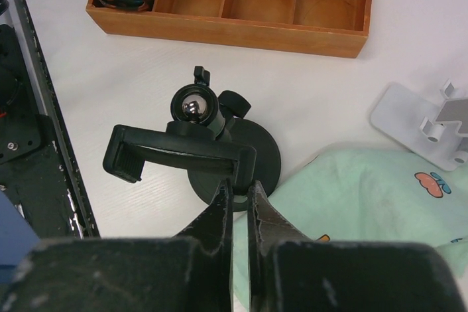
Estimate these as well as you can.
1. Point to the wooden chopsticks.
I'd need a view that shows the wooden chopsticks, and this one doesn't.
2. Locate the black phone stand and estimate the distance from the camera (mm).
column 177, row 150, 136 millimetres
